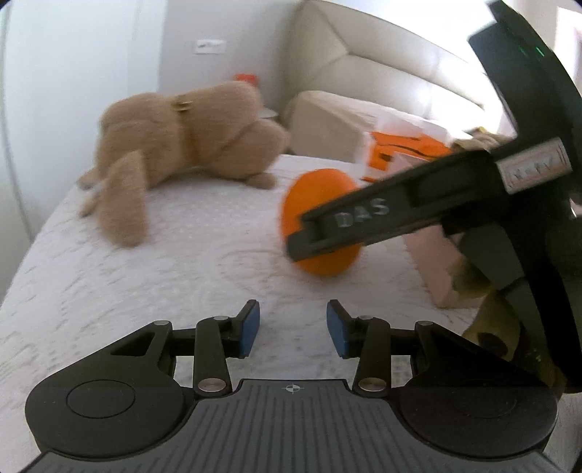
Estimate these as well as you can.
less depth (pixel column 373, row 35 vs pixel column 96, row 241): pixel column 96, row 241
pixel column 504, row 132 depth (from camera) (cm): 178.8
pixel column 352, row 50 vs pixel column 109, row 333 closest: pixel column 109, row 333
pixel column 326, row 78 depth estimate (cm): 126.1
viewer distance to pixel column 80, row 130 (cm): 53.0
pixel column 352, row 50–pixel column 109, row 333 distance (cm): 161.1
